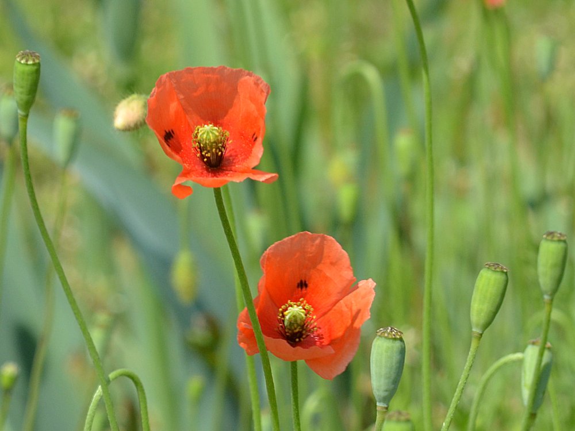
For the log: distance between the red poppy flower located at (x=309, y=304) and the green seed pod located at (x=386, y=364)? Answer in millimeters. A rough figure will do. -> 39 millimeters.
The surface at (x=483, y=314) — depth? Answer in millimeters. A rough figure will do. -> 288 millimeters.
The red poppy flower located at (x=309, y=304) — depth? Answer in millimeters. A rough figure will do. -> 308 millimeters.
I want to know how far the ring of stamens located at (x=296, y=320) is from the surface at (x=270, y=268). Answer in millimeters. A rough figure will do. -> 14 millimeters.
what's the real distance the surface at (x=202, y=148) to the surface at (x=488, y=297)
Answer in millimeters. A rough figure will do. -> 79 millimeters.
